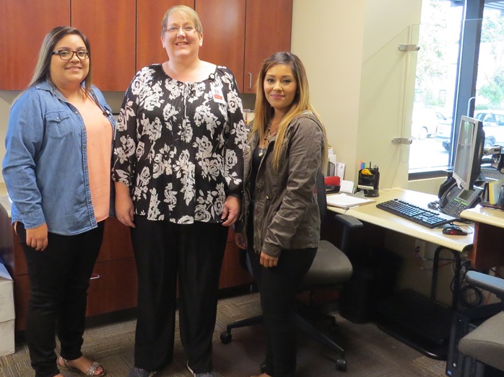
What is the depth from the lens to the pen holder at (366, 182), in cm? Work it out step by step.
Opposite edges: (368, 167), (368, 197)
Real span across the view ≈ 17.5 cm
Span in the image = 197 - 167 = 30 px
Focal length ≈ 510 px
Distance = focal length * real span / span in the image = 510 * 17.5 / 30 = 297.5 cm
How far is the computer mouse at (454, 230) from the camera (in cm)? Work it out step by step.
Opposite edges: (442, 230), (467, 233)
Real span across the view ≈ 11.2 cm
Span in the image = sqrt((467 - 442)^2 + (233 - 230)^2) = 25 px
Distance = focal length * real span / span in the image = 510 * 11.2 / 25 = 228.5 cm
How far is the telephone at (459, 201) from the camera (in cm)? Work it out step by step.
Opposite edges: (447, 215), (481, 187)
Real span across the view ≈ 21.5 cm
Span in the image = sqrt((481 - 447)^2 + (215 - 187)^2) = 44 px
Distance = focal length * real span / span in the image = 510 * 21.5 / 44 = 249.2 cm
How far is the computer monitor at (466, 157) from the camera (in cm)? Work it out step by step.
Opposite edges: (475, 119), (463, 188)
Real span across the view ≈ 34.3 cm
Span in the image = sqrt((475 - 463)^2 + (188 - 119)^2) = 70 px
Distance = focal length * real span / span in the image = 510 * 34.3 / 70 = 249.9 cm
